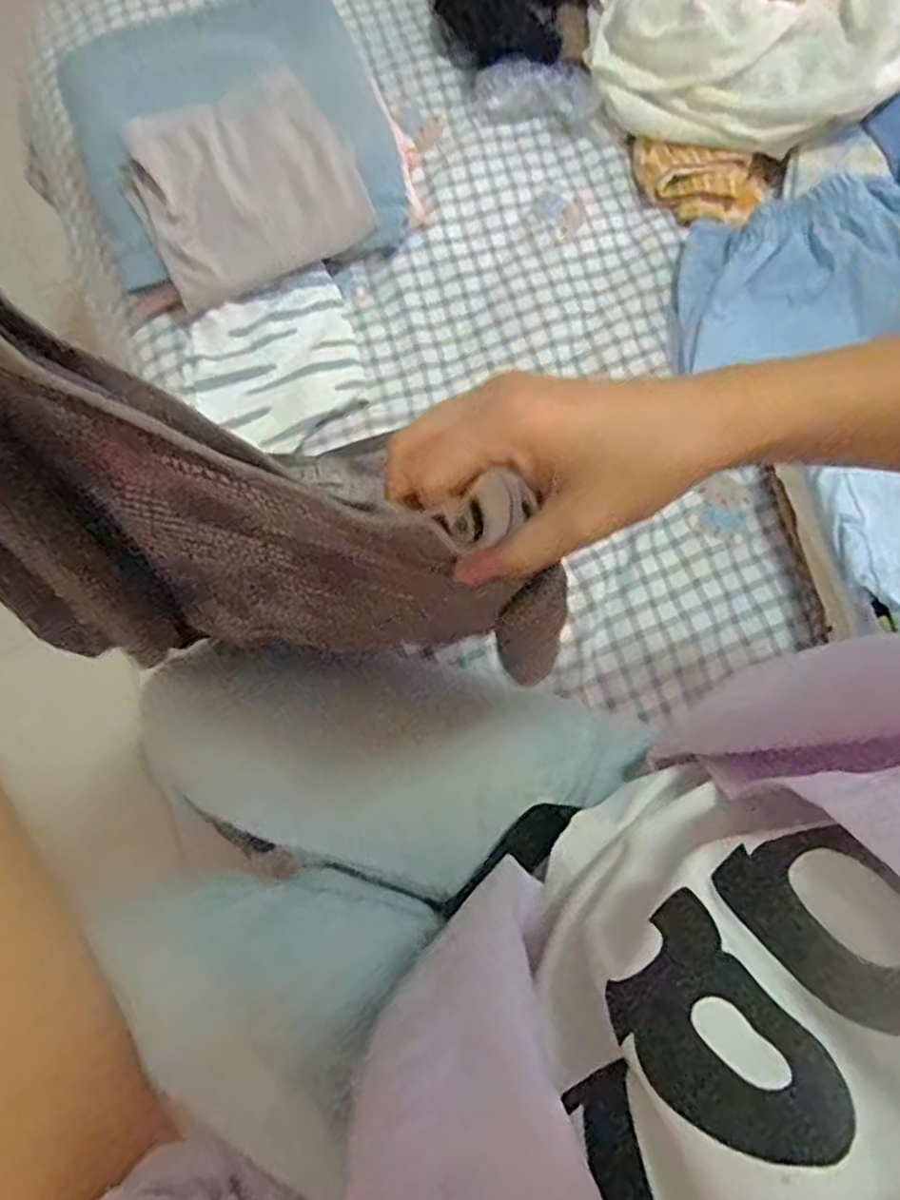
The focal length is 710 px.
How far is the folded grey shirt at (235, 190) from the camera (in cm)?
56.3
